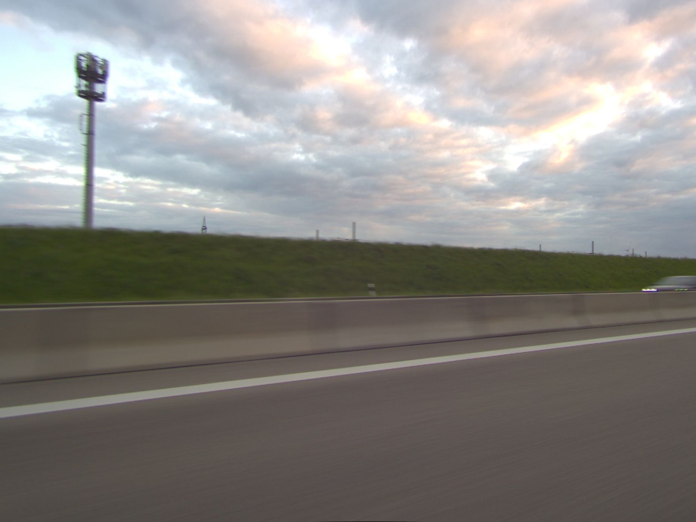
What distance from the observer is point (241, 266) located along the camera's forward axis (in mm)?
29570

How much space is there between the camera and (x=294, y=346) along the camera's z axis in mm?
6791

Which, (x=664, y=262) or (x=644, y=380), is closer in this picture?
(x=644, y=380)

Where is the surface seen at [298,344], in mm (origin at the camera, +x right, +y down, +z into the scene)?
(-775, 1274, 6823)

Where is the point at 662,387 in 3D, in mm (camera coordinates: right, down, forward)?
(4090, 1583, 5337)

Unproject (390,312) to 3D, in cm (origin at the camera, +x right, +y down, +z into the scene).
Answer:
(78, 92, 779)

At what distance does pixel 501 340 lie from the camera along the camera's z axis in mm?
8538

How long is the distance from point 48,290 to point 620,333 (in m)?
25.8

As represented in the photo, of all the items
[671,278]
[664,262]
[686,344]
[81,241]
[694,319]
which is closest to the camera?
[686,344]

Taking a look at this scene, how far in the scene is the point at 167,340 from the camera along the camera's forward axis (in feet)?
20.1

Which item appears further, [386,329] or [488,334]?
[488,334]

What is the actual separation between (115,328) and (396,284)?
28733 millimetres

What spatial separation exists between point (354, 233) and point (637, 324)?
1893 inches

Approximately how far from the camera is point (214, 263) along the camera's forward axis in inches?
1152

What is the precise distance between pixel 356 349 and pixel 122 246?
25748mm

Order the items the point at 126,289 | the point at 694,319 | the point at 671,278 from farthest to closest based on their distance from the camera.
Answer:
1. the point at 671,278
2. the point at 126,289
3. the point at 694,319

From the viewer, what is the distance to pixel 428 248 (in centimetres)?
4112

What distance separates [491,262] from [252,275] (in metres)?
24.6

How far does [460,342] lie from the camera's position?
8.22 metres

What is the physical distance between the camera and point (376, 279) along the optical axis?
3313cm

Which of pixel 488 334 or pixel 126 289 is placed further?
pixel 126 289

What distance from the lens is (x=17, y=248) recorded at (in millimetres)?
25258

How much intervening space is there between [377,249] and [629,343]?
29.8 metres
